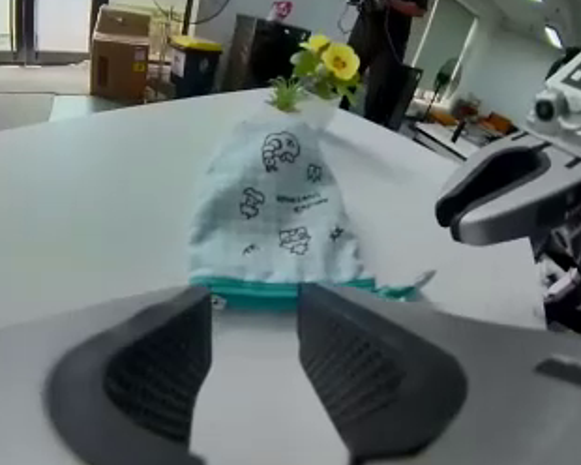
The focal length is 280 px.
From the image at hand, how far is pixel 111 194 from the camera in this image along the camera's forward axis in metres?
0.23

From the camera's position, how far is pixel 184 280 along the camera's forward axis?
19.7 cm

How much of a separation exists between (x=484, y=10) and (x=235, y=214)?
6522 mm

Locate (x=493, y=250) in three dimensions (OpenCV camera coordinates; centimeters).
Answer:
(26.4, 3.6, 34.5)

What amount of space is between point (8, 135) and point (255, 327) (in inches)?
13.36

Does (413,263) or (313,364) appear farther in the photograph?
(413,263)

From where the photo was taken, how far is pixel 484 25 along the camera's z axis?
13.106 feet

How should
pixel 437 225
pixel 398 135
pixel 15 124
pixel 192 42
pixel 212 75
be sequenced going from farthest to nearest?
pixel 212 75, pixel 192 42, pixel 15 124, pixel 398 135, pixel 437 225

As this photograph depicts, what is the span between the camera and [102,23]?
1.62 metres

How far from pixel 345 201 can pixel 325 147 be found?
138mm

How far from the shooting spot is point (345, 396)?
8.5 centimetres

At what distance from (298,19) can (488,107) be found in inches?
176.69

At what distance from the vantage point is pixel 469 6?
360.5 cm

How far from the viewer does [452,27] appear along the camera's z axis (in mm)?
3886

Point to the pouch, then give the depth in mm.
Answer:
(280,197), 241 mm

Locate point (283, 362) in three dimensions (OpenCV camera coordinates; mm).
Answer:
(-3, 83, 181)

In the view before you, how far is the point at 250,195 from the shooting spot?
231 mm
